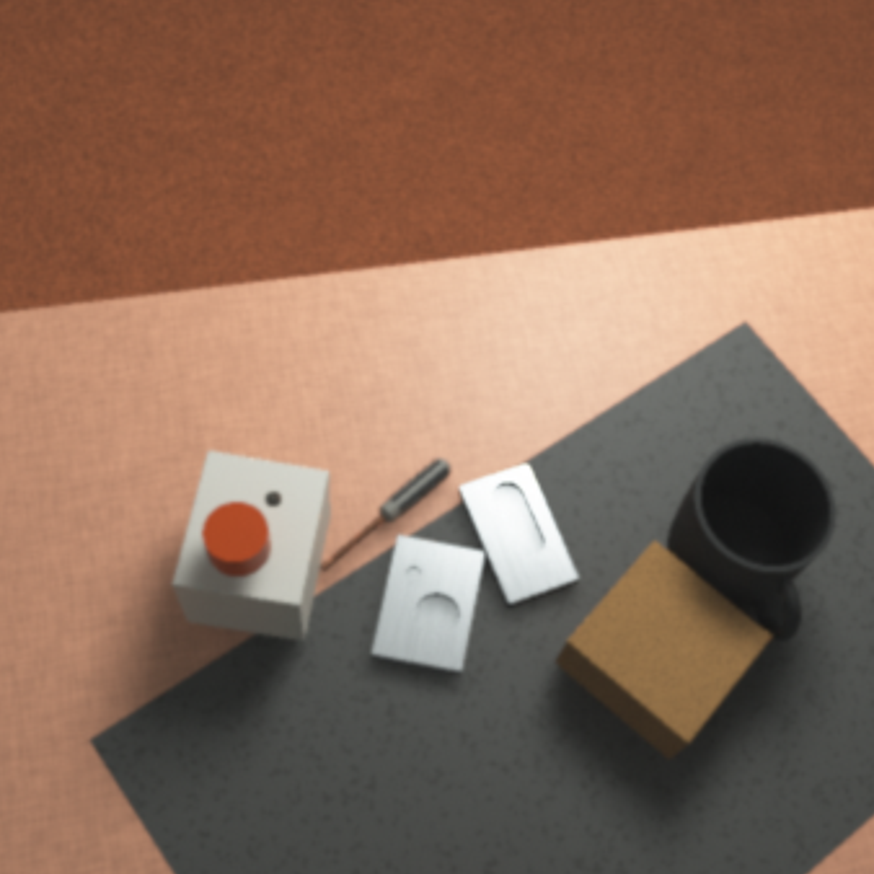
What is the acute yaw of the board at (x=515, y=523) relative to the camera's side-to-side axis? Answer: 69 degrees
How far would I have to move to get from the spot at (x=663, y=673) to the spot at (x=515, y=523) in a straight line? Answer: 14.5 cm
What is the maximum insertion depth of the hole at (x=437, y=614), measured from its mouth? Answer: 0.6 cm
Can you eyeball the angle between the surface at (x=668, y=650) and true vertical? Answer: 90 degrees
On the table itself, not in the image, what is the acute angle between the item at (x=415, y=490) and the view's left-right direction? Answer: 44 degrees
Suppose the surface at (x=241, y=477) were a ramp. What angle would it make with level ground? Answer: 0 degrees
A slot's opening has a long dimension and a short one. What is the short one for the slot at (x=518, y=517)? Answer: 2.1 cm
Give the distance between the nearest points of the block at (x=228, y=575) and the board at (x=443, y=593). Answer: 4.2 cm
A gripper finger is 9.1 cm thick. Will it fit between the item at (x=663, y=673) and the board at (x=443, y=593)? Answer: No
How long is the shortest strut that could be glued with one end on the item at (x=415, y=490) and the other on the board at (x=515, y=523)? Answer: 1.1 cm
